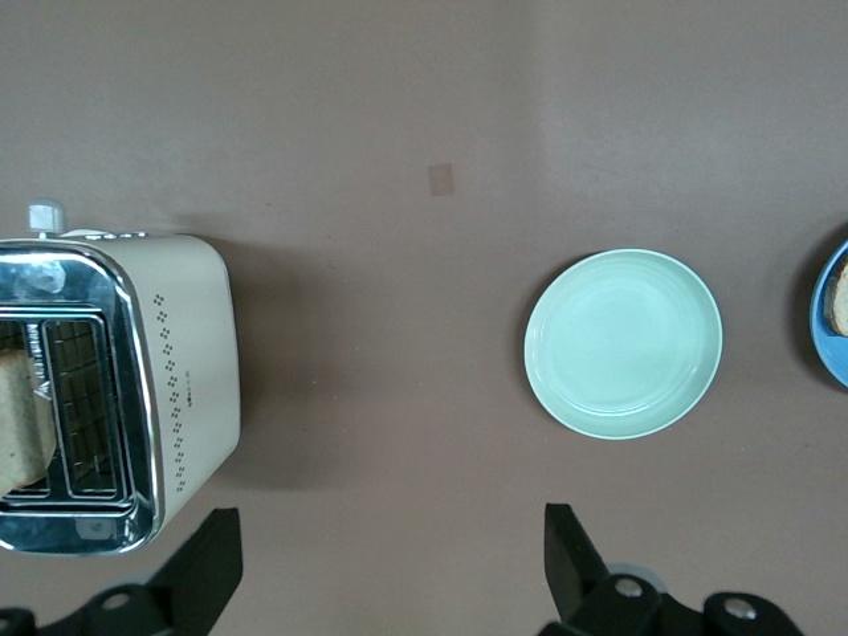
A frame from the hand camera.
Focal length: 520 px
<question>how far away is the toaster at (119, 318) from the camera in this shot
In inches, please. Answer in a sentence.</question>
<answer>In this image, the depth of the toaster at (119, 318) is roughly 14.2 inches.</answer>
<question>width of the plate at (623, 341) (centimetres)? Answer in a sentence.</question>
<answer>Measured across, the plate at (623, 341) comes to 19.6 centimetres.</answer>
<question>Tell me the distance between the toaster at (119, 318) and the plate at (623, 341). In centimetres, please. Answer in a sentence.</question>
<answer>The plate at (623, 341) lies at a distance from the toaster at (119, 318) of about 45.3 centimetres.</answer>
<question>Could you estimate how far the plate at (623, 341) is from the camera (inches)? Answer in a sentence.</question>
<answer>The distance from the camera to the plate at (623, 341) is 20.8 inches.</answer>
